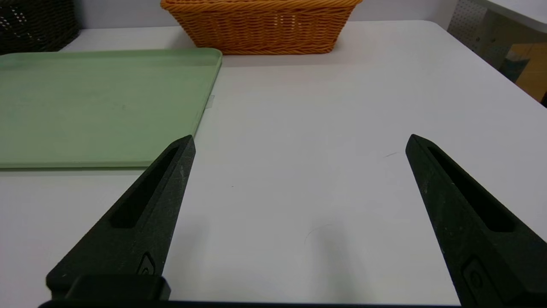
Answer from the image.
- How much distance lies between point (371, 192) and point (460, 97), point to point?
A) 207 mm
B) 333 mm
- A
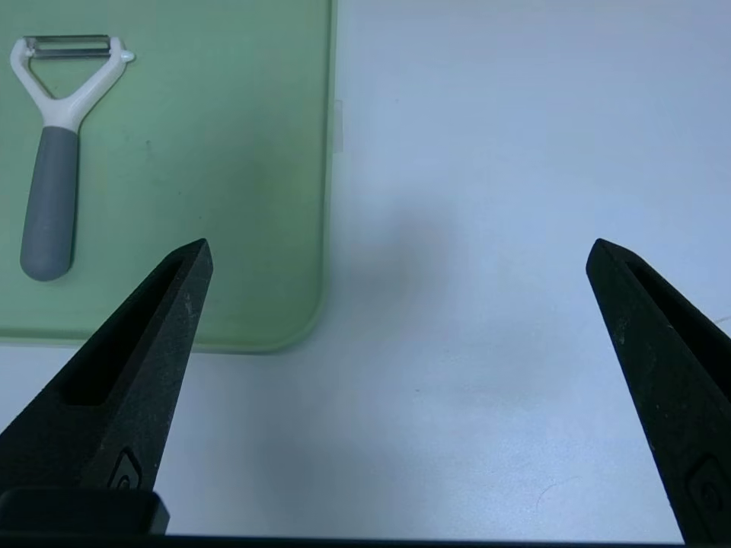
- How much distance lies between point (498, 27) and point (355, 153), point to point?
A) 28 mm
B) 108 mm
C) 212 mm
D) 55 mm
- B
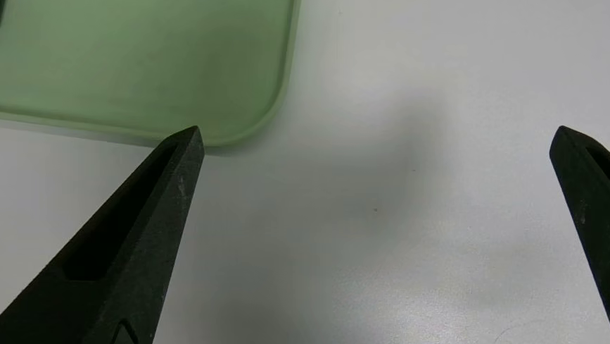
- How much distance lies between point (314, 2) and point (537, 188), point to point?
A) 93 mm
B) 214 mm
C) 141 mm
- C
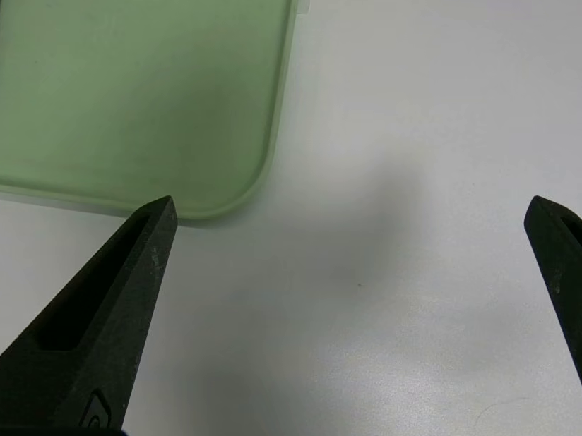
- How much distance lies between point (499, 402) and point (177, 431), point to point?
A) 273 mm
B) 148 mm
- B
